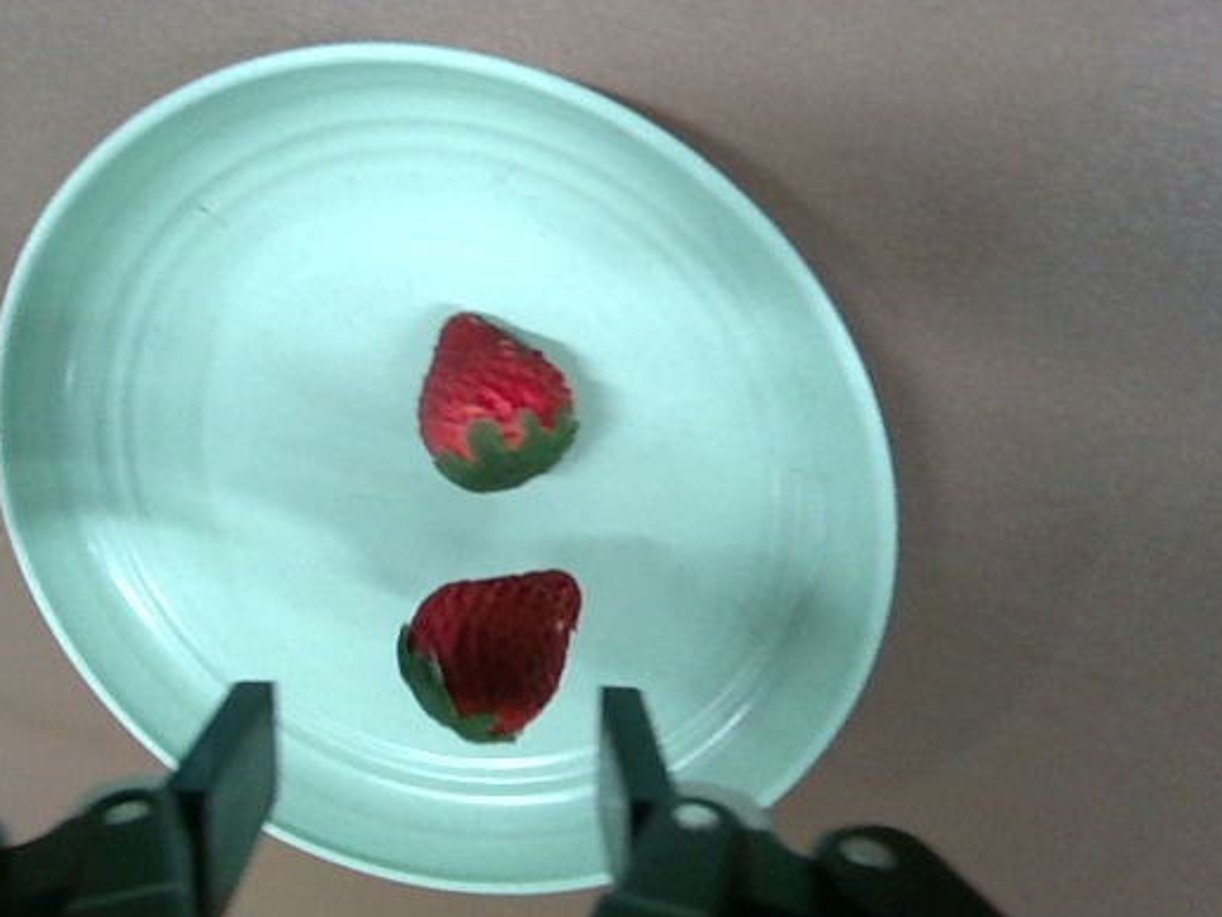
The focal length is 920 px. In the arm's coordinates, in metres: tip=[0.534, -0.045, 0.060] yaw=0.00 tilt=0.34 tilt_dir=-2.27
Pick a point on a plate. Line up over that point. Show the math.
Plate: pixel (202, 313)
Where the gripper would land: (466, 687)
Error right in the image: about -0.068 m
Error up in the image: about 0.067 m
Image right, in the arm's axes = (cos(yaw), sin(yaw)) = (cos(0.00), sin(0.00)) = (1.000, 0.000)
Image up, in the arm's axes = (-sin(yaw), cos(yaw)) = (0.000, 1.000)
Move = error right * image right + error up * image up = -0.068 * (1.000, 0.000) + 0.067 * (0.000, 1.000) = (-0.068, 0.067) m
New position = tip + move = (0.534, -0.045) + (-0.068, 0.067) = (0.466, 0.022) m
Distance to move = sqrt((-0.068)^2 + 0.067^2) = 0.095 m
Lined up before moving (within 0.02 m)? 0.095 >= 0.02, so no
